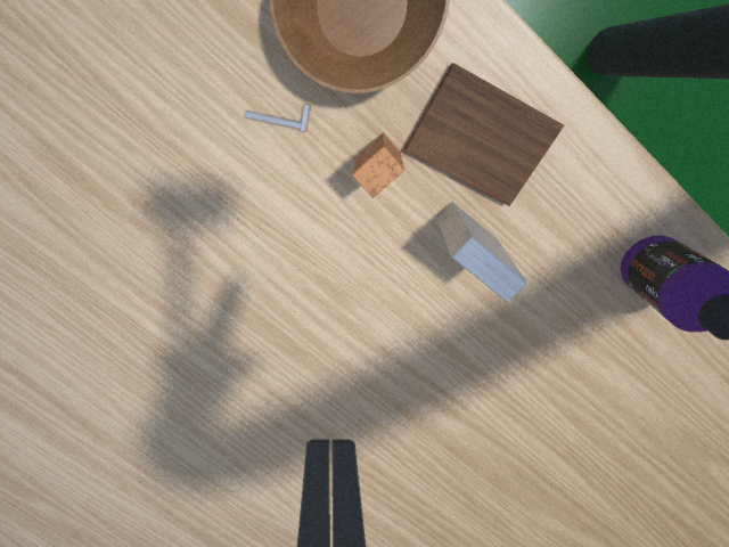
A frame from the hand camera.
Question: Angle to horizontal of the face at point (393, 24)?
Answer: 0 degrees

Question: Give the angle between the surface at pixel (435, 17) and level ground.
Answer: 72 degrees

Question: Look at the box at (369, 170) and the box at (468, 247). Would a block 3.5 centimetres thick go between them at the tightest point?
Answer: yes

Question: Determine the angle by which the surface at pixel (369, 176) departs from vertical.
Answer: 90 degrees

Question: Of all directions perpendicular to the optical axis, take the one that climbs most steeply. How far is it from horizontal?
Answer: 22 degrees

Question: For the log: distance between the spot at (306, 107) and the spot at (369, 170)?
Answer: 10.5 centimetres

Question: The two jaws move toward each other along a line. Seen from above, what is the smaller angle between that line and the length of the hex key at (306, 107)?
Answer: 11 degrees

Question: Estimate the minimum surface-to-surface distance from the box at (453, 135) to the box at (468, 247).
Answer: 2.1 centimetres

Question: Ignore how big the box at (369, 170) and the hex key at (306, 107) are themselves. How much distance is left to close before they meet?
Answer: 4.8 centimetres

